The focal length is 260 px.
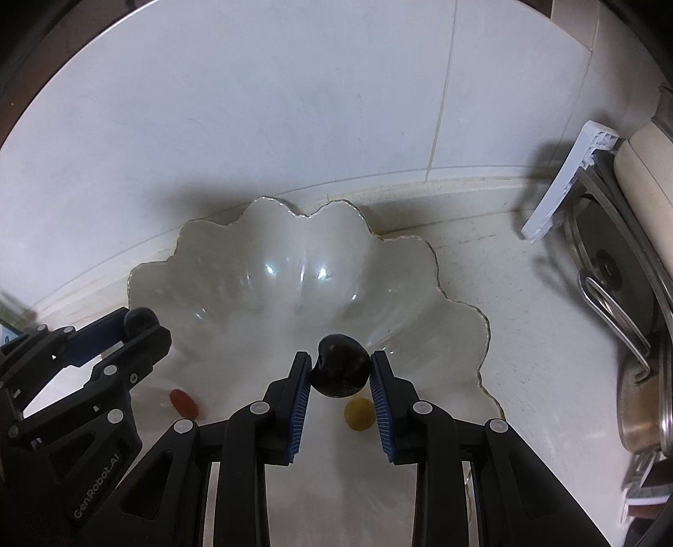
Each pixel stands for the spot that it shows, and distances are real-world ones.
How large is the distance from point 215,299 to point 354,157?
16.4 cm

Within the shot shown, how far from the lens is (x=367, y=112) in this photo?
0.504 ft

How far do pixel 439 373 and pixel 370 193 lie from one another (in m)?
0.157

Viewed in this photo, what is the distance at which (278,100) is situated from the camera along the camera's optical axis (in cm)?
13.1

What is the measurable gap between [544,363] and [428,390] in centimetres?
14.1

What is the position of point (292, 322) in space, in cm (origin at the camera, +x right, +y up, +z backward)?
(-3.9, -2.8, -20.8)

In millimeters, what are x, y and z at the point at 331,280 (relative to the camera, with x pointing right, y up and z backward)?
(-7, 7, -198)

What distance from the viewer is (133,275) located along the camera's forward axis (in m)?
0.161

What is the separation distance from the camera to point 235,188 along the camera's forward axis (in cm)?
18.3

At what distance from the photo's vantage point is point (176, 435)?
0.058 m

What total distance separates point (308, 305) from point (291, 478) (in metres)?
0.139

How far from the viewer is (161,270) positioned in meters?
0.176

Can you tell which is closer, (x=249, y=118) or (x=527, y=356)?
(x=249, y=118)

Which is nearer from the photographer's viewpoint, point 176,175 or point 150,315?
point 150,315

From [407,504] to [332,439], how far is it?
75 mm

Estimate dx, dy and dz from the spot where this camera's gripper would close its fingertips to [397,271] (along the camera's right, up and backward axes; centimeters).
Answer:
(3.8, 4.9, -4.5)

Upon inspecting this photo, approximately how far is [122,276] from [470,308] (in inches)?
12.39

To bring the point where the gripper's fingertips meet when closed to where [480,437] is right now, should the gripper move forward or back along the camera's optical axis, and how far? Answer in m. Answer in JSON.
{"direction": "back", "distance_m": 0.066}

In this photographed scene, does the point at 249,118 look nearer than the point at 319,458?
Yes

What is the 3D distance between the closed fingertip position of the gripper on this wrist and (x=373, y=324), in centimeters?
6.5

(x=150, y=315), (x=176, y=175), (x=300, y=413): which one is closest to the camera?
(x=300, y=413)

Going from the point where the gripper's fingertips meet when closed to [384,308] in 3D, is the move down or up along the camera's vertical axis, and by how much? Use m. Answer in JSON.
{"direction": "up", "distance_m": 0.023}

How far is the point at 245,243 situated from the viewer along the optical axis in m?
0.196

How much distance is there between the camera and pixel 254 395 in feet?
0.601

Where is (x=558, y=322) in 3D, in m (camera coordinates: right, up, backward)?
(0.232, -0.036, -0.202)

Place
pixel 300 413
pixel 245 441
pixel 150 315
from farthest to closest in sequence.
pixel 150 315 > pixel 300 413 > pixel 245 441

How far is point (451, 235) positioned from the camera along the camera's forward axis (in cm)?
25.4
